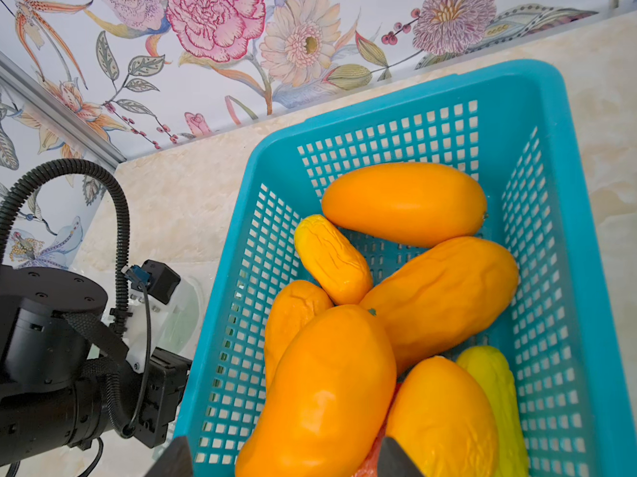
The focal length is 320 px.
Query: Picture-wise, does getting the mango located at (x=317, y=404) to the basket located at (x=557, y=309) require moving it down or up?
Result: up
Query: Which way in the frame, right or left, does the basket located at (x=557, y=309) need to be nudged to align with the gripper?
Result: left
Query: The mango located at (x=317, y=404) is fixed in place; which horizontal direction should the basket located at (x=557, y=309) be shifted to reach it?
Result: left
